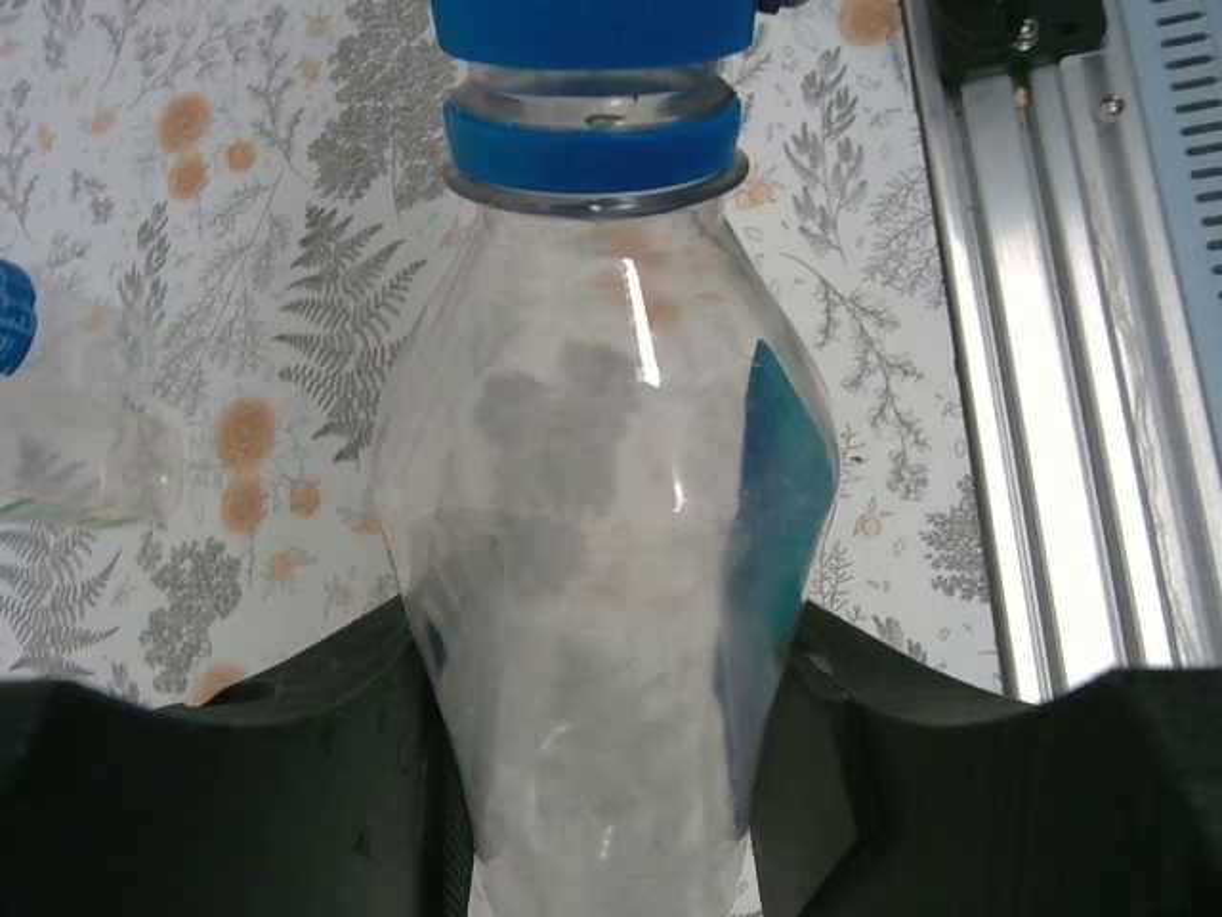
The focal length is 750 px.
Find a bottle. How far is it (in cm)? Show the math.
Position in the image: (86, 459)
Edge pixels: (91, 304), (91, 524)
Apparent size = 524 - 304 = 220 px
True size ≈ 12.6 cm
Distance from the camera = focal length * true size / apparent size = 750 * 12.6 / 220 = 43.0 cm
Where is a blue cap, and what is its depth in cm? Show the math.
Position in the image: (503, 33)
Edge pixels: (438, 35), (751, 35)
Apparent size = 751 - 438 = 313 px
True size ≈ 2.7 cm
Distance from the camera = focal length * true size / apparent size = 750 * 2.7 / 313 = 6.5 cm
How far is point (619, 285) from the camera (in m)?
0.071
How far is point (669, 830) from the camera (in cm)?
10.1
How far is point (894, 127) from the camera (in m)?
0.358
